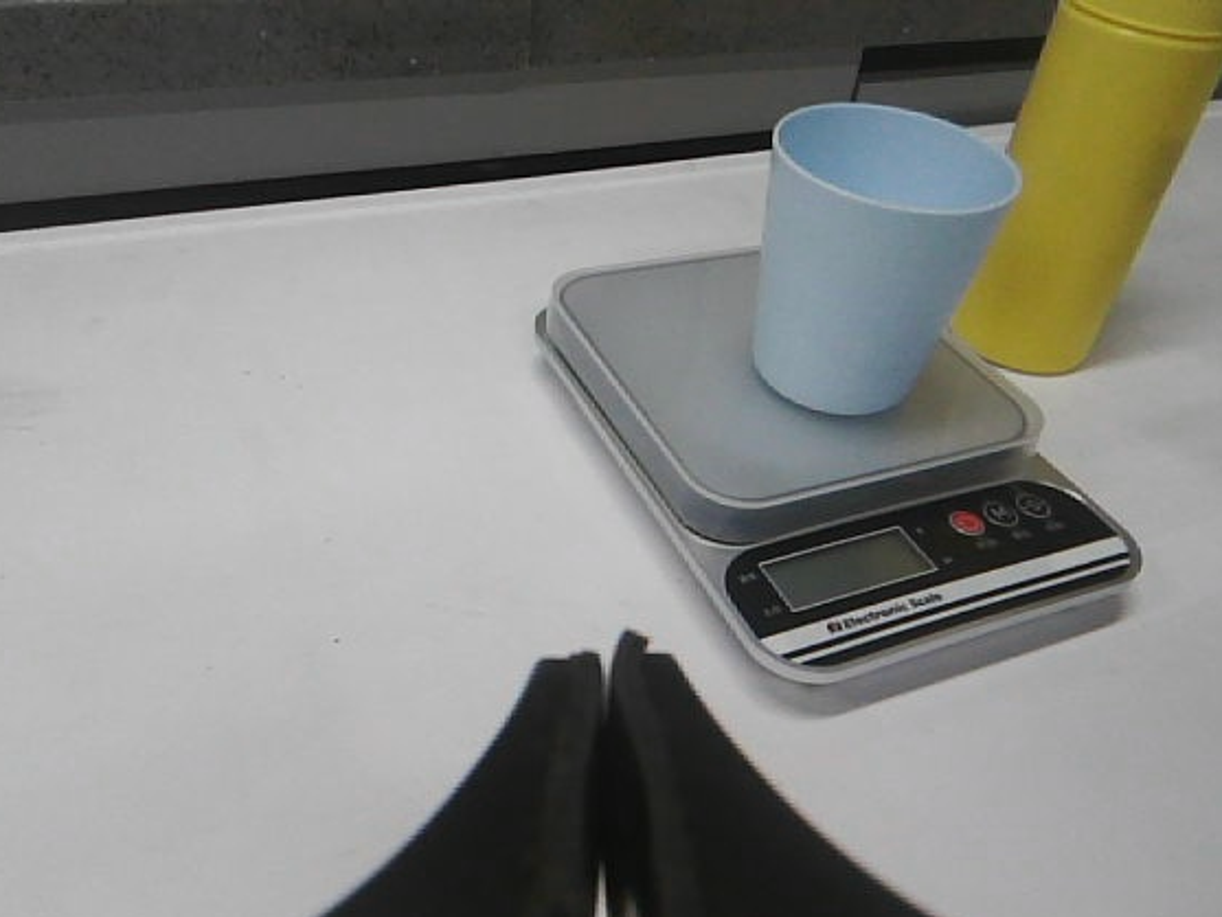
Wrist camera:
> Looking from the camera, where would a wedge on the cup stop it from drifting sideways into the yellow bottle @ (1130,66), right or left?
right
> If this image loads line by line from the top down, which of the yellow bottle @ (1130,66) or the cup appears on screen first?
the yellow bottle
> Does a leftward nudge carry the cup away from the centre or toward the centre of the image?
toward the centre
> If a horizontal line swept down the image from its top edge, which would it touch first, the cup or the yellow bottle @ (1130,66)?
the yellow bottle
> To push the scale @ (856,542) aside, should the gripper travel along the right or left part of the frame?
right
